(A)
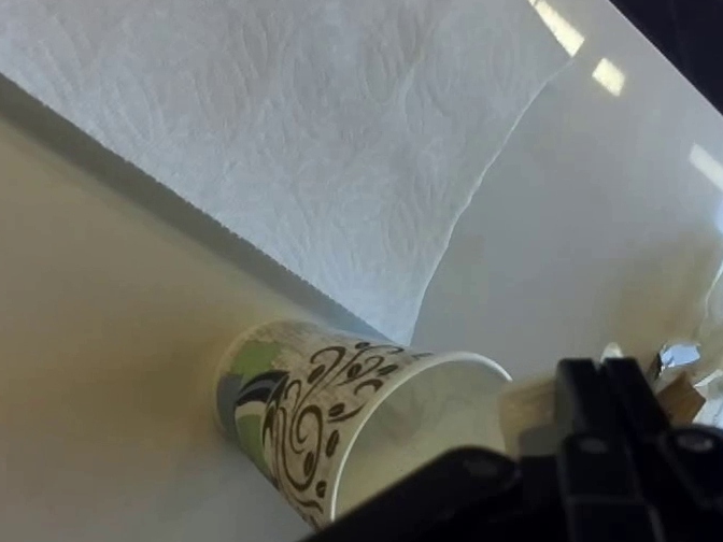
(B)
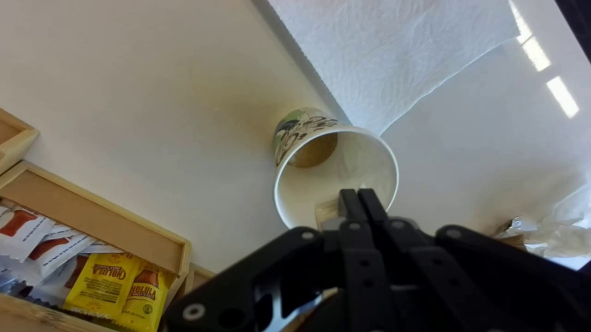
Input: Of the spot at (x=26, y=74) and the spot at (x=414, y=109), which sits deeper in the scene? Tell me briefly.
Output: Probably the spot at (x=414, y=109).
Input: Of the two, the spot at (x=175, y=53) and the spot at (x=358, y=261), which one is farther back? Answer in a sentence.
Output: The spot at (x=175, y=53) is further away.
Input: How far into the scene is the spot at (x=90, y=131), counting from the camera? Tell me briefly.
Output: Somewhere near 0.301 m.
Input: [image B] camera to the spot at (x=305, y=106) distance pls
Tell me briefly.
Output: Roughly 0.323 m.
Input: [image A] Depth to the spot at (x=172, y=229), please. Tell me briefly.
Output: About 0.319 m.
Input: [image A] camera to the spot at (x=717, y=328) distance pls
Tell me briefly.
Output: About 0.547 m from the camera.
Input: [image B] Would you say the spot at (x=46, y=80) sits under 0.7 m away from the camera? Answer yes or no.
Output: yes
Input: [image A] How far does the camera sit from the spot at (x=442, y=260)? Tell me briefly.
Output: Roughly 0.406 m.
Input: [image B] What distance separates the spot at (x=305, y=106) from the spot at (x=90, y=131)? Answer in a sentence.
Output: That's roughly 0.195 m.
